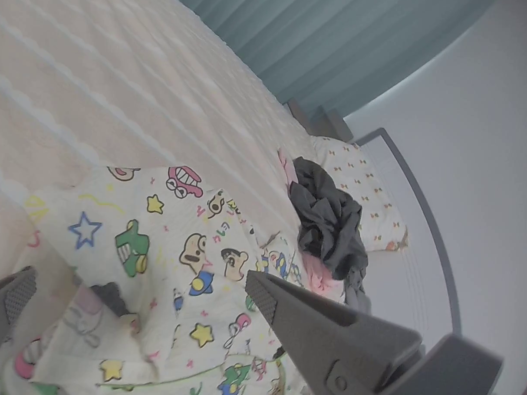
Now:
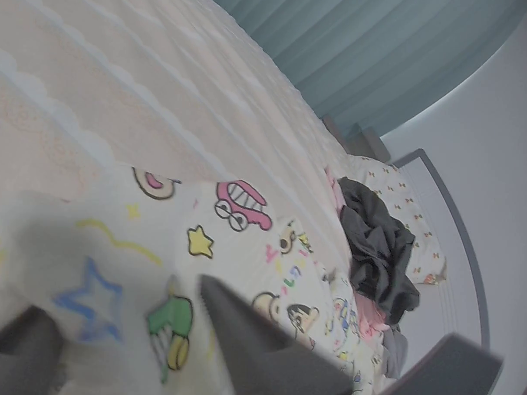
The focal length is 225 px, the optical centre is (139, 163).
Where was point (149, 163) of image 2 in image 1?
[120, 159]
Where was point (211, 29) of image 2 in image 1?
[172, 37]
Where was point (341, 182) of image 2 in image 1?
[296, 161]
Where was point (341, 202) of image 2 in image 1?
[292, 179]
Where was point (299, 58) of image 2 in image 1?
[263, 48]
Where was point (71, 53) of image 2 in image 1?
[64, 88]
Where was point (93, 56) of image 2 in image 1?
[79, 87]
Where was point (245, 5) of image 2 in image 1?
[211, 0]
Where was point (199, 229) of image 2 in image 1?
[155, 196]
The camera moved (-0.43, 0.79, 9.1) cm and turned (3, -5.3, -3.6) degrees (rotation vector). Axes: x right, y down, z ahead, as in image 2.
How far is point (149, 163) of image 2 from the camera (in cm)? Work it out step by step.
Match in image 1: (120, 159)
Lens distortion: small
Corrected for the turn = (120, 159) rotated by (-3, 5.3, 3.6) degrees = (141, 170)
Disparity in x = 141 - 149 = -8 px, too small to triangulate
Depth ~ 14.7 cm
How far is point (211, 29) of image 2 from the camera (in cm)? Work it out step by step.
Match in image 1: (172, 37)
Lens distortion: too large to triangulate
Depth ~ 43.2 cm
